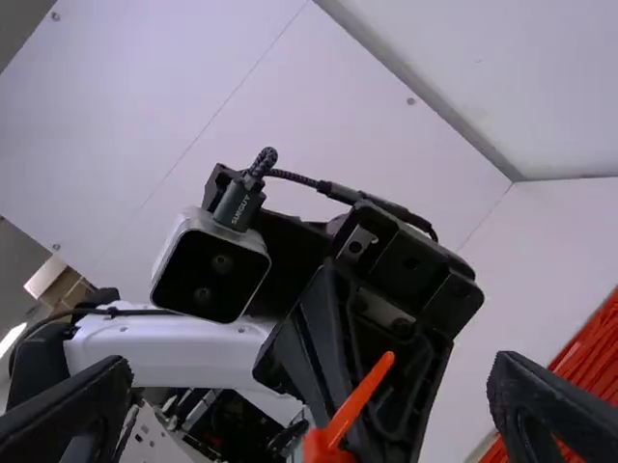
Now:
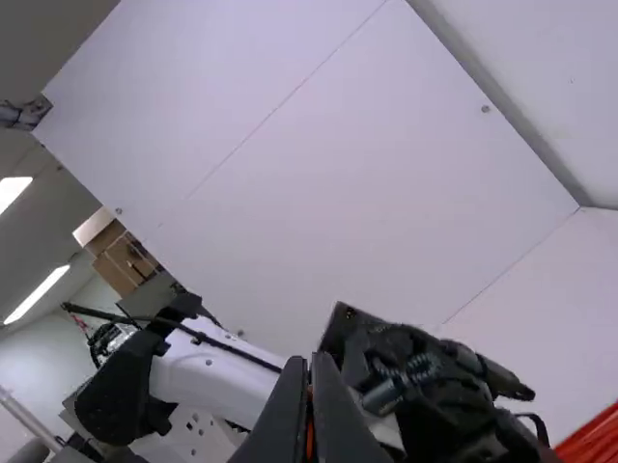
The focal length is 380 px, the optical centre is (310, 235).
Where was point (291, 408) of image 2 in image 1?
on the gripper
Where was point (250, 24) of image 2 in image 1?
[171, 44]
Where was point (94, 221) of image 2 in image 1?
[46, 271]
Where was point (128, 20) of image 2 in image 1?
[43, 51]
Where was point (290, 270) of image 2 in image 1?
hidden
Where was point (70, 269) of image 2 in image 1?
[28, 326]
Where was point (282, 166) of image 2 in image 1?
hidden
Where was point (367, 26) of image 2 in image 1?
[287, 35]
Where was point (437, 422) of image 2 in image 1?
moved
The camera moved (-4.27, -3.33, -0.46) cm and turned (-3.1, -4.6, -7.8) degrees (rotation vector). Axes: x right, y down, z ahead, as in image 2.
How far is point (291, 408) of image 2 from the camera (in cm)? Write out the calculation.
In image 1: it moves with the camera, so can't triangulate
Estimated depth ≈ 6.6 cm
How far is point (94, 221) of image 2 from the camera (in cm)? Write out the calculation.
In image 1: (46, 271)
Lens distortion: small
With the camera's turn undone = (46, 271) rotated by (3.1, 4.6, 7.8) degrees = (88, 217)
Disparity in x = 88 - 94 = -6 px, too small to triangulate
Estimated depth ≈ 271.1 cm
